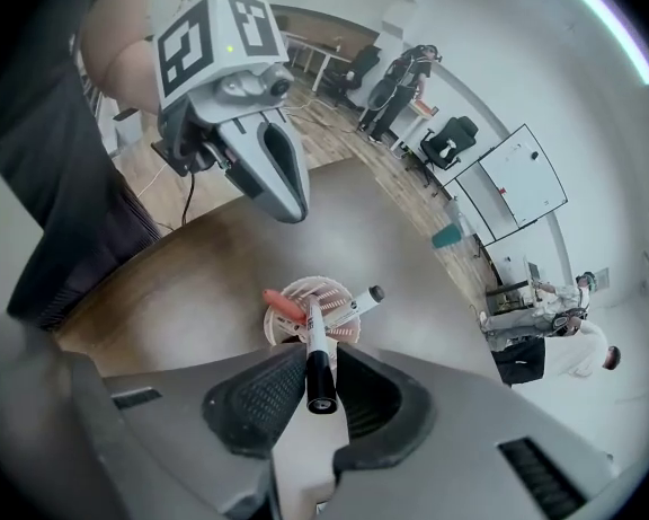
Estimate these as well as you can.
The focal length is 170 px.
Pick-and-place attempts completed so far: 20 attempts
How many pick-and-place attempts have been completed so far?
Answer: So far, 20 attempts have been completed.
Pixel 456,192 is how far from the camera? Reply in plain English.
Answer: Seen from the camera, pixel 456,192 lies at a depth of 2.23 meters.
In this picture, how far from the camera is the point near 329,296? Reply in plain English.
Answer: The distance between the lens and the point near 329,296 is 0.17 meters.
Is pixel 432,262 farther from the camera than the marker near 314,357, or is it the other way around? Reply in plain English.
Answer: In terms of distance to the camera, between pixel 432,262 and the marker near 314,357 the larger belongs to pixel 432,262.
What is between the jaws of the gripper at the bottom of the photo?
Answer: a white and black marker
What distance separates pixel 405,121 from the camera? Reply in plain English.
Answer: The camera sees pixel 405,121 at a depth of 2.13 meters.
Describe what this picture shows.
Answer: A gripper holds a marker above a small pink basket on a table, with another gripper device nearby and several people in the room behind.
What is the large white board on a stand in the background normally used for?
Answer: writing and drawing on
